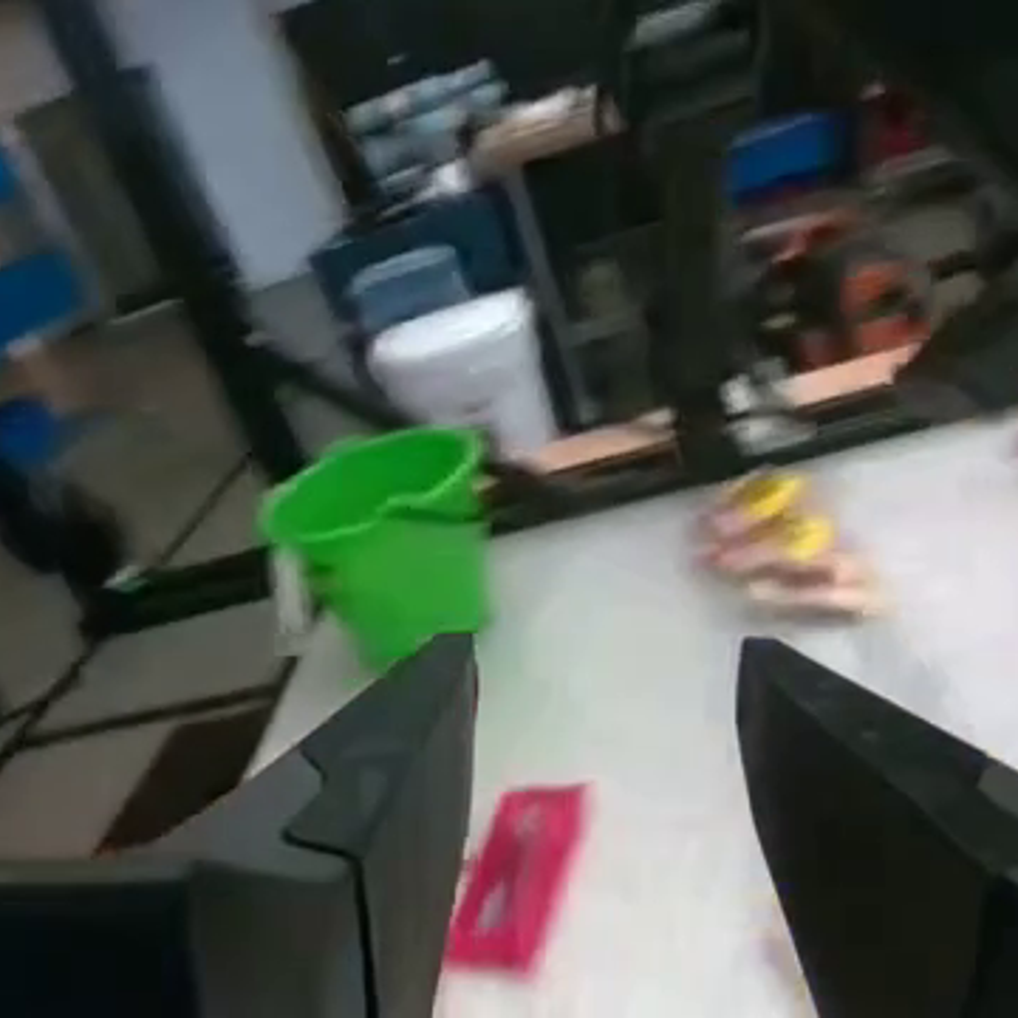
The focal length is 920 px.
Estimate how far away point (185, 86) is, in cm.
495.9
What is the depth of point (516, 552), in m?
0.79
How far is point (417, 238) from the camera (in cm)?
279.7
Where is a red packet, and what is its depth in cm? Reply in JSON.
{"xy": [501, 920], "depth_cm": 45.2}
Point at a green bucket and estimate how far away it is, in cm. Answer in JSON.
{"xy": [369, 547], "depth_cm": 59.9}
